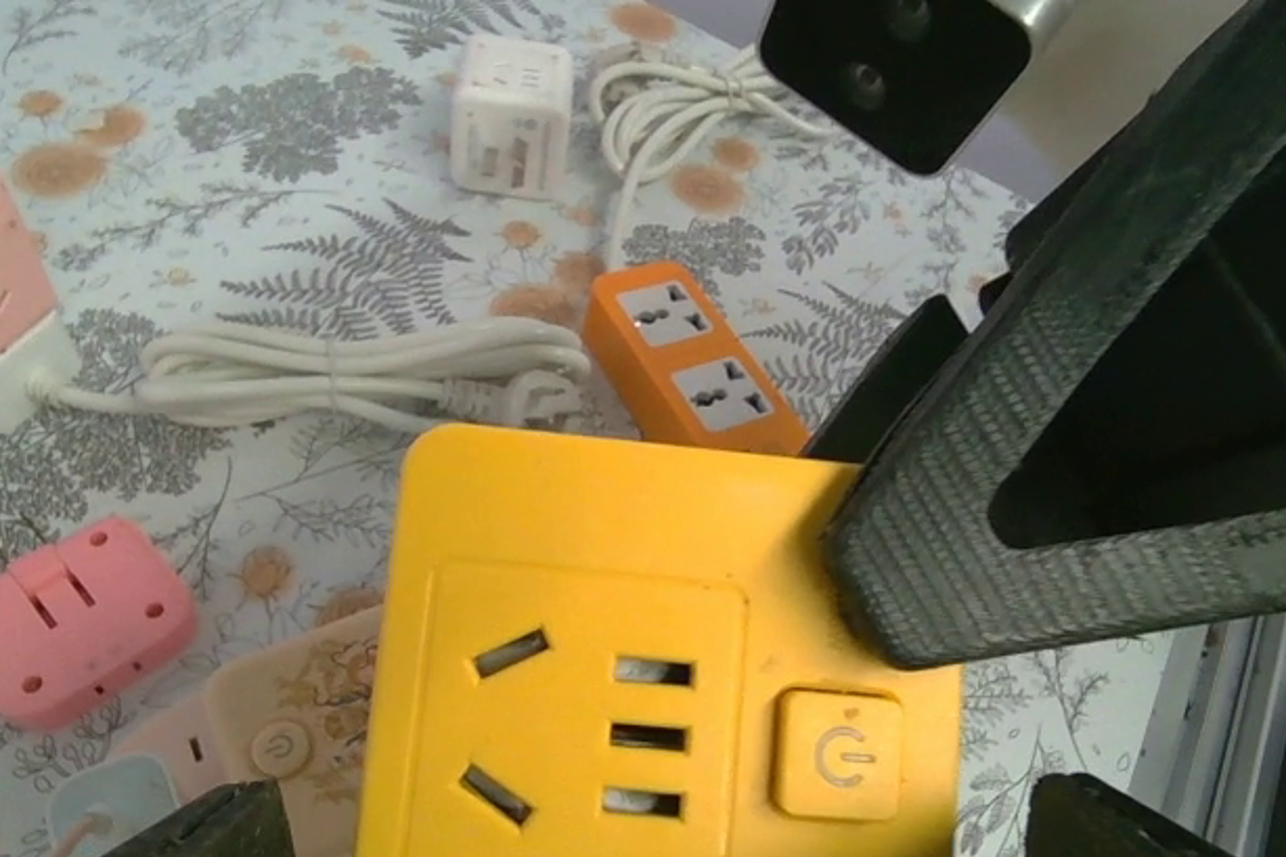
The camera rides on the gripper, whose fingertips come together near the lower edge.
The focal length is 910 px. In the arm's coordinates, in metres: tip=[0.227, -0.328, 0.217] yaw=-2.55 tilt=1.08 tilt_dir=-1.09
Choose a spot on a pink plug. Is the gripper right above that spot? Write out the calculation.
Pink plug: pixel (61, 629)
Spot straight below the gripper: (653, 828)
Gap right in the image ≈ -0.156 m
Gap up in the image ≈ 0.111 m
Image right, in the arm's axes = (cos(yaw), sin(yaw)) = (cos(-2.55), sin(-2.55)) = (-0.830, -0.558)
Image up, in the arm's axes = (-sin(yaw), cos(yaw)) = (0.558, -0.830)
Move = gap right · image right + gap up · image up = -0.156 · (-0.830, -0.558) + 0.111 · (0.558, -0.830) = (0.191, -0.005) m
Goal = tip + move = (0.227, -0.328) + (0.191, -0.005) = (0.418, -0.333) m
Length of the move = √(0.191² + (-0.005)²) = 0.191 m
Lined up (within 0.02 m)? 0.191 ≥ 0.02, so no
